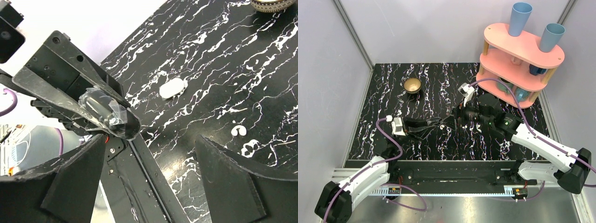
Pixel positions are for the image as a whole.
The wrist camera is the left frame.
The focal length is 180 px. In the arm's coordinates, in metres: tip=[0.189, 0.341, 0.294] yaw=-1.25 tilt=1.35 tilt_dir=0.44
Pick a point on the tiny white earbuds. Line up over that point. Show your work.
Tiny white earbuds: pixel (242, 132)
Where the gripper would land: (214, 175)
Gap right in the image ≈ 0.068 m
Gap up in the image ≈ 0.078 m
Image right, in the arm's axes = (cos(yaw), sin(yaw)) = (cos(-1.25), sin(-1.25)) = (0.315, -0.949)
Image up, in the arm's axes = (-sin(yaw), cos(yaw)) = (0.949, 0.315)
Move = gap right × image right + gap up × image up = 0.068 × (0.315, -0.949) + 0.078 × (0.949, 0.315) = (0.095, -0.040) m
Target = tip + move = (0.189, 0.341) + (0.095, -0.040) = (0.284, 0.301) m
Distance to move = √(0.095² + (-0.040)²) = 0.103 m
Lined up before the move (within 0.02 m)? 0.103 ≥ 0.02, so no
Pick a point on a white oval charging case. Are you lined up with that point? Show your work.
White oval charging case: pixel (172, 88)
Where the gripper would land: (214, 175)
Gap right in the image ≈ -0.068 m
Gap up in the image ≈ 0.215 m
Image right, in the arm's axes = (cos(yaw), sin(yaw)) = (cos(-1.25), sin(-1.25)) = (0.315, -0.949)
Image up, in the arm's axes = (-sin(yaw), cos(yaw)) = (0.949, 0.315)
Move = gap right × image right + gap up × image up = -0.068 × (0.315, -0.949) + 0.215 × (0.949, 0.315) = (0.183, 0.132) m
Target = tip + move = (0.189, 0.341) + (0.183, 0.132) = (0.372, 0.473) m
Distance to move = √(0.183² + 0.132²) = 0.226 m
Lined up (within 0.02 m)? 0.226 ≥ 0.02, so no
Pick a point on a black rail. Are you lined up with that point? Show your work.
Black rail: pixel (153, 186)
Where the gripper would land: (214, 175)
Gap right in the image ≈ -0.141 m
Gap up in the image ≈ -0.013 m
Image right, in the arm's axes = (cos(yaw), sin(yaw)) = (cos(-1.25), sin(-1.25)) = (0.315, -0.949)
Image up, in the arm's axes = (-sin(yaw), cos(yaw)) = (0.949, 0.315)
Move = gap right × image right + gap up × image up = -0.141 × (0.315, -0.949) + (-0.013) × (0.949, 0.315) = (-0.057, 0.130) m
Target = tip + move = (0.189, 0.341) + (-0.057, 0.130) = (0.132, 0.471) m
Distance to move = √((-0.057)² + 0.130²) = 0.142 m
Lined up (within 0.02 m)? 0.142 ≥ 0.02, so no
